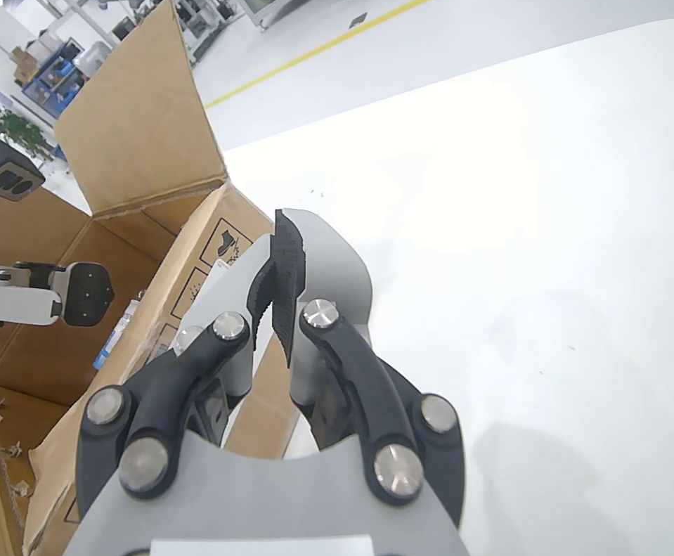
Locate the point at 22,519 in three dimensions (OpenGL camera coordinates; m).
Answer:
(-0.180, -0.143, -0.171)

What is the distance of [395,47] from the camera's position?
165.3 centimetres

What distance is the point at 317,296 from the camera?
0.295 feet

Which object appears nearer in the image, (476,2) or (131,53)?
(131,53)

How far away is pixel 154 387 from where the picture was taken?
0.206 ft

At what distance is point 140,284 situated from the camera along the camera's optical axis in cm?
42.8

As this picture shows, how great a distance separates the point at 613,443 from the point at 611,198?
0.507ft

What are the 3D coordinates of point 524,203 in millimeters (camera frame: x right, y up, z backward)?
(144, 58, -275)

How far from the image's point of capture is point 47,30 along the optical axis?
3.826 meters

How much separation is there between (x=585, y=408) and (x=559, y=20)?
5.057ft

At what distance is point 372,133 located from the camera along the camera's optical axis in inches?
16.45

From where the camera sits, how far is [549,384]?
8.55 inches

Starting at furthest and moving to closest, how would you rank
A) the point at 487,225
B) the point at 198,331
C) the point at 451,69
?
the point at 451,69, the point at 487,225, the point at 198,331

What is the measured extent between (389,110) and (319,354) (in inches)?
16.49

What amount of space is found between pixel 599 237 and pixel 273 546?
0.878 feet

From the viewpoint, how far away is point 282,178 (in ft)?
1.558

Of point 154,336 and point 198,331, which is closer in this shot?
point 198,331
